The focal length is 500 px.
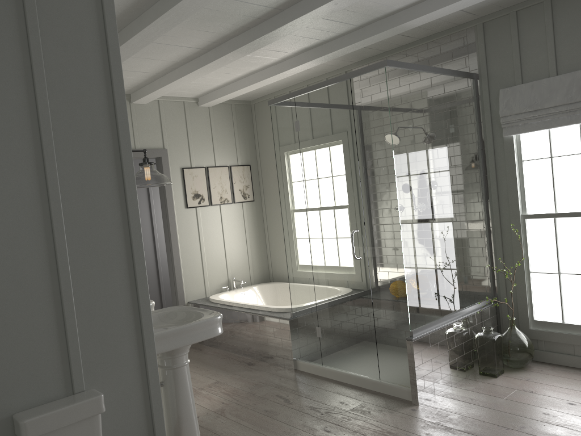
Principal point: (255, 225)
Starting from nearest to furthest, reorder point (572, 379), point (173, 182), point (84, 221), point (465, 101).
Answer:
point (84, 221) < point (572, 379) < point (465, 101) < point (173, 182)

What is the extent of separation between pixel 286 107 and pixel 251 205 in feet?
7.47

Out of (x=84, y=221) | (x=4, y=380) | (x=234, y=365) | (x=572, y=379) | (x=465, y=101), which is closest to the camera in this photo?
(x=4, y=380)

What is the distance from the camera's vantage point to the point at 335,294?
3.99 m

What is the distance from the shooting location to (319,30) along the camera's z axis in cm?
394

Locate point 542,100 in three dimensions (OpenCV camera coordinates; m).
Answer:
(2.13, -0.93, 3.71)

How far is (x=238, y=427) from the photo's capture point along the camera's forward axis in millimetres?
3388

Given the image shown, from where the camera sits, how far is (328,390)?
387 centimetres

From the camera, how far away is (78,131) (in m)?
2.16

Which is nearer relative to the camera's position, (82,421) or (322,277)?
(82,421)

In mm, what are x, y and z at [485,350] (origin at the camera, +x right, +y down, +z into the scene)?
(1734, 940, 3783)

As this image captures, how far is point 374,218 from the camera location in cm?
361

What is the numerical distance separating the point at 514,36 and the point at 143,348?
11.7ft

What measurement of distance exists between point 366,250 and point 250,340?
5.64 feet

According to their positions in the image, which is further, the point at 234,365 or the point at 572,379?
the point at 234,365

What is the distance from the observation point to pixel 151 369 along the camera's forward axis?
91.5 inches

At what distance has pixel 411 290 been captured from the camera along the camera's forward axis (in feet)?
11.5

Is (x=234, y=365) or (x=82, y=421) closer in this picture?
(x=82, y=421)

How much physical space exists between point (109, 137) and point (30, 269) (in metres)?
0.67

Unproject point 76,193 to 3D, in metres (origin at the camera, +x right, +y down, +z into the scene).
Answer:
(-0.76, -0.14, 2.15)

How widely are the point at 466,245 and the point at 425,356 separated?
1025 millimetres

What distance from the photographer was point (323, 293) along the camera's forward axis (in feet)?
13.4

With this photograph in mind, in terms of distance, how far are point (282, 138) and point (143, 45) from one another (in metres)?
1.35
